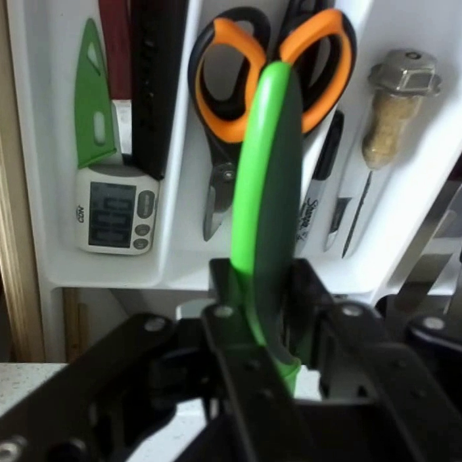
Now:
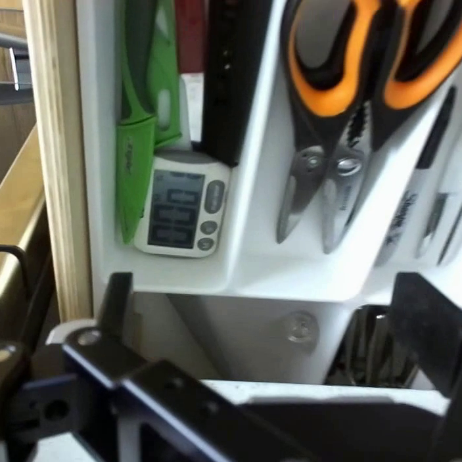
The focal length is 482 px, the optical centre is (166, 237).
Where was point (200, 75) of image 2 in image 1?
[128, 102]
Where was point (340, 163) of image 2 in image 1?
hidden
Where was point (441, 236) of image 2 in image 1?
[344, 233]
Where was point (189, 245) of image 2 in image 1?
[126, 245]
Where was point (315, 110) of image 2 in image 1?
[222, 137]
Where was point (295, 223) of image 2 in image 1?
[218, 224]
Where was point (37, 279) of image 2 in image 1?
out of view
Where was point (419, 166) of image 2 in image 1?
[316, 178]
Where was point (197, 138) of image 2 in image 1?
[128, 154]
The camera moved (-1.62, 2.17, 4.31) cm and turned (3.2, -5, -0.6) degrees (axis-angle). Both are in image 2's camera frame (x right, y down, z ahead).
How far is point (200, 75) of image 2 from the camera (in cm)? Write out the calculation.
Match in image 1: (128, 102)
Lens distortion: small
With the camera's turn undone = (128, 102) rotated by (-3.2, 5, 0.6) degrees = (172, 131)
Shift in y = 131 - 75 = 56 px
Pixels from centre = 131 - 237 = -106 px
Depth = (focal length × move down - pixels from centre × move ahead) / shift = (482 × 2.17 - (-106) × 4.31) / 56 = (1045.94 - (-456.86)) / 56 = 1502.8 / 56 = 26.8 cm
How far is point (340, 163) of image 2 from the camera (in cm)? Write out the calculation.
Match in image 1: hidden, so can't triangulate
Estimated depth ≈ 29.0 cm
